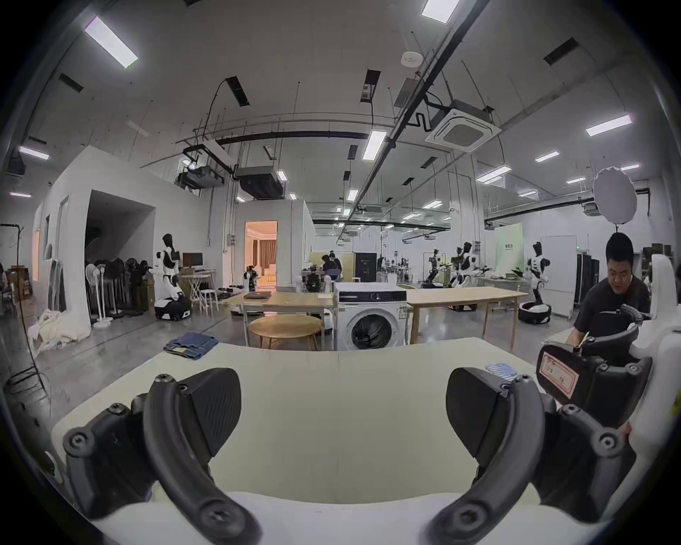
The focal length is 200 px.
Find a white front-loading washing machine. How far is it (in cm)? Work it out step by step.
Pixel: (372, 309)
Edge pixels: (337, 316), (408, 315)
Size in pixels = √((408 - 337)² + (316 - 315)²) = 71 px
Real size ≈ 59.5 cm
Distance from the camera = focal length · real size / size in pixels = 200 · 59.5 / 71 = 167.6 cm
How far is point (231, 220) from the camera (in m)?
5.76
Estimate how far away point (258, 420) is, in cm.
49.6
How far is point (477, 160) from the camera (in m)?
5.75
